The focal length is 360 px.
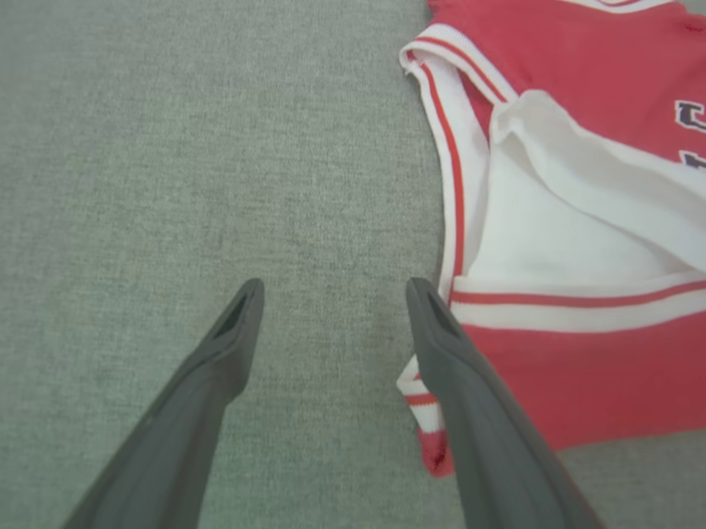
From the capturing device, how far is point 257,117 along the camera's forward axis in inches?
5.76

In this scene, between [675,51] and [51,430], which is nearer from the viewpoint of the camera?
[51,430]

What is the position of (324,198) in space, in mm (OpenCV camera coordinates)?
(-11, -25, 136)

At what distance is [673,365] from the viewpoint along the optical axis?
126 millimetres

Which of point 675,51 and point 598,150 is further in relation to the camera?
point 675,51

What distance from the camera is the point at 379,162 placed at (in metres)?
0.146

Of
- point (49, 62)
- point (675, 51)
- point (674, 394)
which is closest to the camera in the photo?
point (674, 394)

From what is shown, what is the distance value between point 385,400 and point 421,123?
0.381ft

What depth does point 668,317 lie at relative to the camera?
0.129m

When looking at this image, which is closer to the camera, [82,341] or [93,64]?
[82,341]

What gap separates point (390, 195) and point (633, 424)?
0.118 metres

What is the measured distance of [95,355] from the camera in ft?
0.353

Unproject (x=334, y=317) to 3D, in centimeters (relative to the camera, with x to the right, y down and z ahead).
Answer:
(-0.6, 1.8, 12.2)

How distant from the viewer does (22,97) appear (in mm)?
137

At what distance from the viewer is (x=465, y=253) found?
133mm

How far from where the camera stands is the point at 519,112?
14.2 centimetres

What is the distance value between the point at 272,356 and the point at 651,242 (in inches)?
5.83

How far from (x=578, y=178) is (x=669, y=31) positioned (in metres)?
0.170

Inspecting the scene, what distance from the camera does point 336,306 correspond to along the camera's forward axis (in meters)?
0.124

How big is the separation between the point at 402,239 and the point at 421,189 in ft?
0.079

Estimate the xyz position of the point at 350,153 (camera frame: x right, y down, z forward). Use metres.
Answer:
(-0.001, -0.046, 0.146)

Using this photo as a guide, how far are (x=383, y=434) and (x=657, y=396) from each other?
98mm

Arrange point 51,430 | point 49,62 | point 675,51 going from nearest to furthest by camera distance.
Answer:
1. point 51,430
2. point 49,62
3. point 675,51
